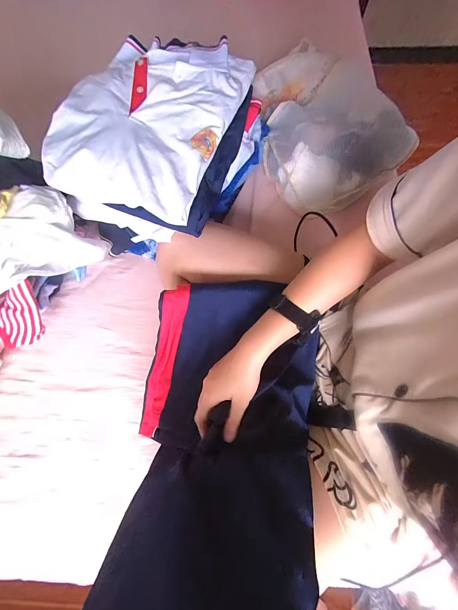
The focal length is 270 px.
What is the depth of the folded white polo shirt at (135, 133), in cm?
45.7
